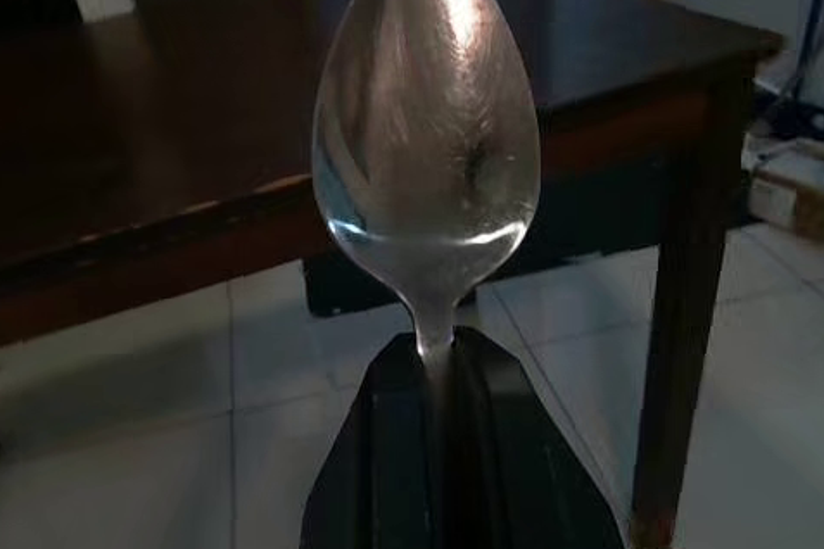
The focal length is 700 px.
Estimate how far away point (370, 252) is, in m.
0.116
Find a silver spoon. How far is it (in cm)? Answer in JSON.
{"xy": [425, 116], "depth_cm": 11.1}
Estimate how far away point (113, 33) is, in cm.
86.2
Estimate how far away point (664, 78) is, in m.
0.473
